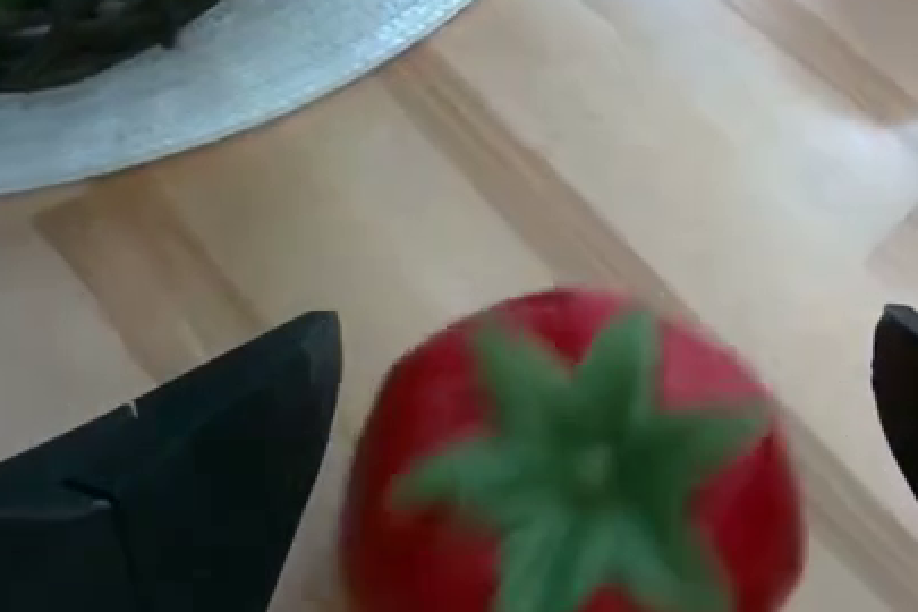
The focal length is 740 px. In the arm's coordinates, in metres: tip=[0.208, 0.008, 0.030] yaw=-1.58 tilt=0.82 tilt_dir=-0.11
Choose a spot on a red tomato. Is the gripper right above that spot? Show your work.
Red tomato: pixel (567, 468)
Going straight down, the gripper lands at: (613, 369)
Error right in the image ≈ -0.007 m
Error up in the image ≈ -0.015 m
Image right, in the arm's axes = (cos(yaw), sin(yaw)) = (cos(-1.58), sin(-1.58)) = (-0.009, -1.000)
Image up, in the arm's axes = (-sin(yaw), cos(yaw)) = (1.000, -0.009)
Move = error right · image right + error up · image up = -0.007 · (-0.009, -1.000) + (-0.015) · (1.000, -0.009) = (-0.015, 0.007) m
New position = tip + move = (0.208, 0.008) + (-0.015, 0.007) = (0.193, 0.015) m
Length of the move = √((-0.015)² + 0.007²) = 0.017 m
Lined up (within 0.02 m)? 0.017 < 0.02, so yes
